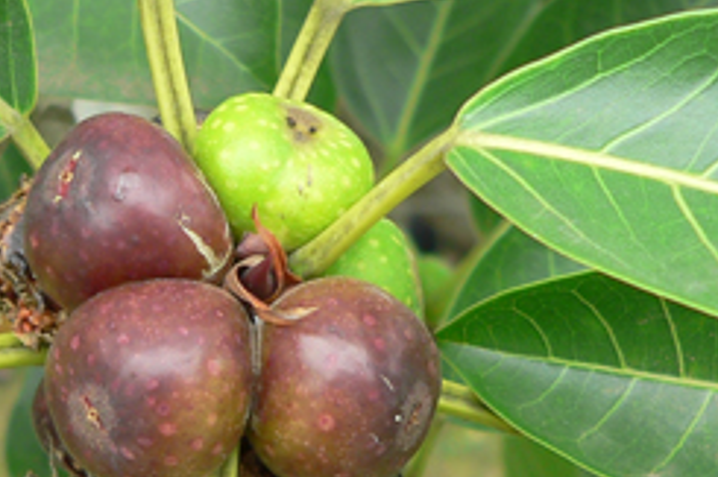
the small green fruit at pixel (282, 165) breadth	0.7 in
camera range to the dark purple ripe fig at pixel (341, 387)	7.0 in
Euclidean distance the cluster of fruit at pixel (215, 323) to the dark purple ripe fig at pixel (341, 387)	0.5 in
